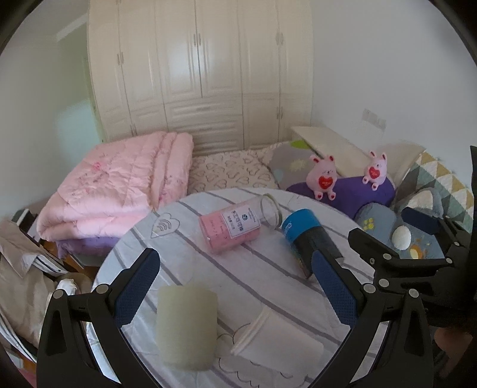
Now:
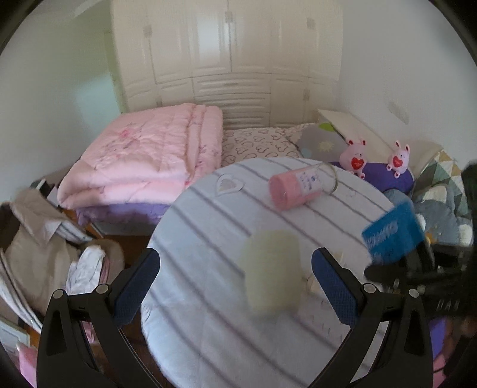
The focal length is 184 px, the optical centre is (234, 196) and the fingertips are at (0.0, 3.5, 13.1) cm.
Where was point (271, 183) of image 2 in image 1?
[200, 225]
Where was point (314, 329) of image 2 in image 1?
[240, 385]
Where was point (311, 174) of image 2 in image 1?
[242, 212]
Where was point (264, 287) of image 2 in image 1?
[165, 341]
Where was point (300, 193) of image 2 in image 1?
[228, 235]
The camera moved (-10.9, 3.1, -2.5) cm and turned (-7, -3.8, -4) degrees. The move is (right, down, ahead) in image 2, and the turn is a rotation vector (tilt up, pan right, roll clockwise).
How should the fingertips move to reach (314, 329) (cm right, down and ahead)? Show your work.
Match in image 1: (240, 385)
Lens distortion: too large to triangulate
Estimated depth ≈ 18.5 cm
Right of the camera ≈ 11.0 cm
Down from the camera ≈ 18.2 cm
Offset = (right, down, depth) − fingertips = (11.0, 18.2, 18.5) − (0.0, 3.5, 13.1) = (11.0, 14.7, 5.4) cm
Between the fingers? no
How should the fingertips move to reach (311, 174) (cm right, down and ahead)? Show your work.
Match in image 1: (242, 212)
Lens distortion: too large to triangulate
Estimated depth ≈ 31.4 cm
Right of the camera ≈ 14.0 cm
Down from the camera ≈ -4.0 cm
Offset = (right, down, depth) − fingertips = (14.0, -4.0, 31.4) − (0.0, 3.5, 13.1) = (14.0, -7.5, 18.3) cm
Between the fingers? no
